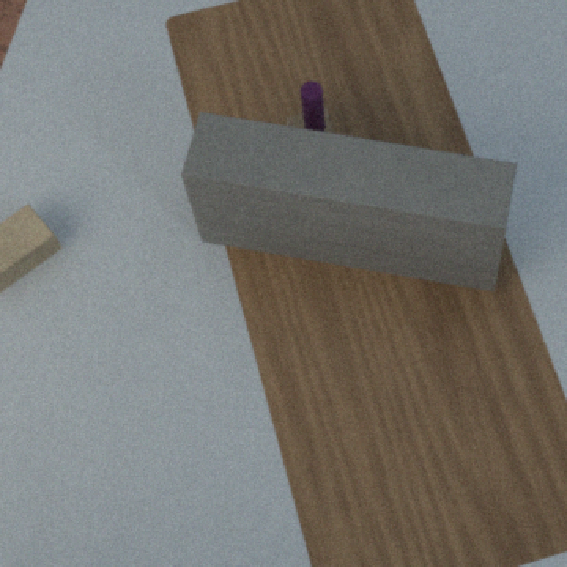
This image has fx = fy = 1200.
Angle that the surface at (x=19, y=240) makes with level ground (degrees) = 0
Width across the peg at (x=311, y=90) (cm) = 1.9
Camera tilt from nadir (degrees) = 25
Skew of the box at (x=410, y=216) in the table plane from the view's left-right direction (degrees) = 13
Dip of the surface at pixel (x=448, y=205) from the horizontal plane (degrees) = 0
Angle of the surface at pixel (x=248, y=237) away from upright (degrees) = 0
